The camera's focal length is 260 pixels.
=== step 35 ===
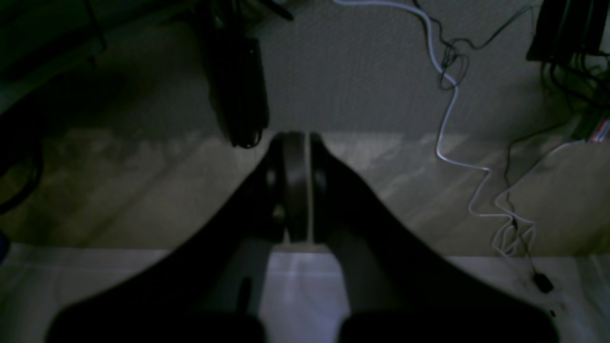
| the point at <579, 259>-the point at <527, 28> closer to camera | The point at <527, 28>. |
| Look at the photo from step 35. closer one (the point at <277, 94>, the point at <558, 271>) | The point at <277, 94>. |
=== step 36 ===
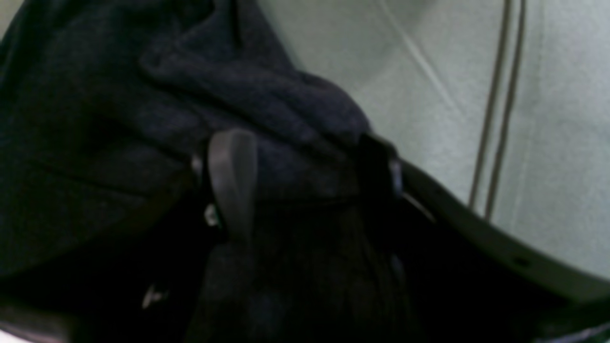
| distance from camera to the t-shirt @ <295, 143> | 10.8 centimeters. |
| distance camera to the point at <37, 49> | 11.8 centimeters. |
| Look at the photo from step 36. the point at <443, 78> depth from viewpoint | 11.9 centimeters. |
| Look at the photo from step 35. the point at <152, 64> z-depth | 59.4 centimeters. |
